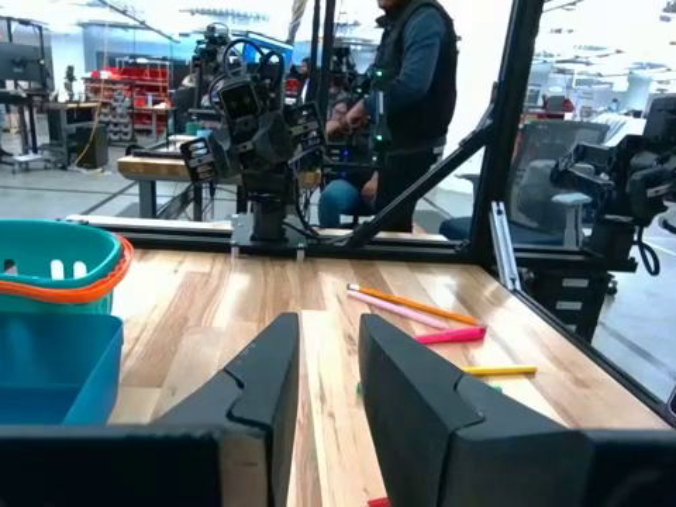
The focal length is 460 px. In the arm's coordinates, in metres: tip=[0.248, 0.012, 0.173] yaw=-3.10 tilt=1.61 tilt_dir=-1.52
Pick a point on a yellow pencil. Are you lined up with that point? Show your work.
Yellow pencil: pixel (524, 372)
Spot straight below the gripper: below the image
Gap right in the image ≈ 0.237 m
Gap up in the image ≈ 0.316 m
Image right, in the arm's axes = (cos(yaw), sin(yaw)) = (cos(-3.10), sin(-3.10)) = (-0.999, -0.042)
Image up, in the arm's axes = (-sin(yaw), cos(yaw)) = (0.042, -0.999)
Move = gap right × image right + gap up × image up = 0.237 × (-0.999, -0.042) + 0.316 × (0.042, -0.999) = (-0.223, -0.326) m
Target = tip + move = (0.248, 0.012) + (-0.223, -0.326) = (0.025, -0.314) m
Distance to move = √((-0.223)² + (-0.326)²) = 0.395 m
Lined up (within 0.02 m)? 0.395 ≥ 0.02, so no
